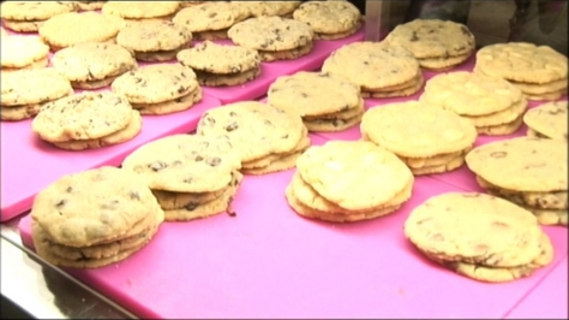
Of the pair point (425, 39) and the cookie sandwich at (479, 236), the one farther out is point (425, 39).
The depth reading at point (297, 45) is 90.9 cm.
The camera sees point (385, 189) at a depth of 69.4 cm.
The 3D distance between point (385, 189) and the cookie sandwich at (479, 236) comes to 7.7 cm.
